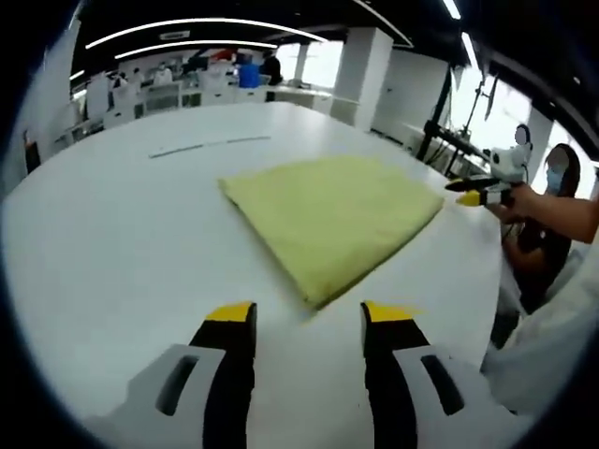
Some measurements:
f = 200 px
[request] How far does the camera sit from the point at <334, 314>? [centimeters] Reply in plain English.
[reply] I'd say 14.5 cm.
[request] Depth estimate for the point at <197, 296>, please. [centimeters] Reply in plain English.
[reply] The camera is 13.6 cm from the point at <197, 296>.
[request] Distance of the point at <272, 380> from the lens? [centimeters] Reply in plain English.
[reply] I'd estimate 9.9 cm.
[request] Is the point at <167, 272> further back in the scene than the point at <267, 227>? (yes/no)
[reply] No.
[request] Range to the point at <154, 316>? [centimeters] Reply in plain English.
[reply] Maybe 11.0 cm.
[request] Measure the point at <167, 272> to the point at <197, 296>, straight line. [centimeters] Reply in plain English.
[reply] My estimate is 4.1 cm.
